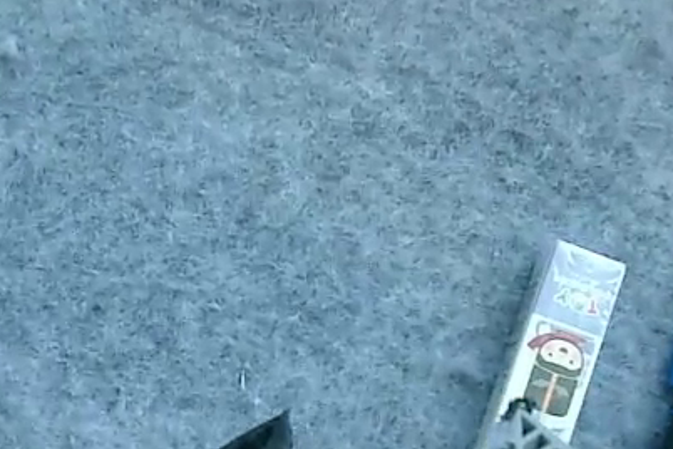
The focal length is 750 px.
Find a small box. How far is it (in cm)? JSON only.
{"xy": [575, 278], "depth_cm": 17.2}
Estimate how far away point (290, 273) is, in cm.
18.4
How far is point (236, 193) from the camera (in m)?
0.188
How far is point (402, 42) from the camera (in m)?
0.197
